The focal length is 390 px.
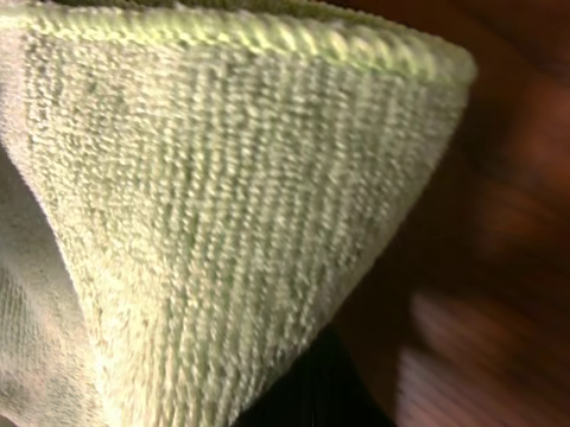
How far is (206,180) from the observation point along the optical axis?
0.278ft

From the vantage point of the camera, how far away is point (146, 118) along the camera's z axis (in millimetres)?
91

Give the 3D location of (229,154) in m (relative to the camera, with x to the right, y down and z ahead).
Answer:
(-0.011, -0.012, 0.082)

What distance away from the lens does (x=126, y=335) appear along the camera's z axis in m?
0.101

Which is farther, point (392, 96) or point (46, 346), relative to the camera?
point (46, 346)

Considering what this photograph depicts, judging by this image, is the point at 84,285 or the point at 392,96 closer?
the point at 392,96

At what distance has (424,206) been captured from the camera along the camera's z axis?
3.44 inches

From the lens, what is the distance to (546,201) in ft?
0.248

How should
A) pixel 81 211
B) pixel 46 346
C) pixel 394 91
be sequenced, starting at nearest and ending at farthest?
1. pixel 394 91
2. pixel 81 211
3. pixel 46 346

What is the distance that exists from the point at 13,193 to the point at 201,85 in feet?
0.328

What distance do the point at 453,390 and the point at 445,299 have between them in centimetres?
2.4

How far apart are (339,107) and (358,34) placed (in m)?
0.014

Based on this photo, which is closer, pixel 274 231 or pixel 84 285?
pixel 274 231

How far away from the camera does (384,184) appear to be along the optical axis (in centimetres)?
7.9

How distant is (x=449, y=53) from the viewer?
0.072m

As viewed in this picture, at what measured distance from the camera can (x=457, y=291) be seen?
3.44 inches

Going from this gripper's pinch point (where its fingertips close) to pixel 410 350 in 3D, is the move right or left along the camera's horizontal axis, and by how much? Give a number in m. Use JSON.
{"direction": "right", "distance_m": 0.026}

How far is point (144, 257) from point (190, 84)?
0.138 ft

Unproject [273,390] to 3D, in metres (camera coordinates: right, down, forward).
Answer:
(-0.002, 0.029, 0.063)

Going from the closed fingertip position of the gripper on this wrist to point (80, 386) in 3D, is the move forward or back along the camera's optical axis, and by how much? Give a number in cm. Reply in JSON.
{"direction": "forward", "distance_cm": 6.0}

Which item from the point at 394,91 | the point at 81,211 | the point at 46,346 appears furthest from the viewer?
the point at 46,346

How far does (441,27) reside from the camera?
3.09 inches

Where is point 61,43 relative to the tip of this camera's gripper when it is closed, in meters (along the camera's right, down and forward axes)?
(-0.062, -0.078, 0.006)

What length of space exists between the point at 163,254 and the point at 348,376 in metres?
0.050

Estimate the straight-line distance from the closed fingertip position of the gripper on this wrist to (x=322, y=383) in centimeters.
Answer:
3.1

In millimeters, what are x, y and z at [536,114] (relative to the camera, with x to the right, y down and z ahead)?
(50, -20, 73)
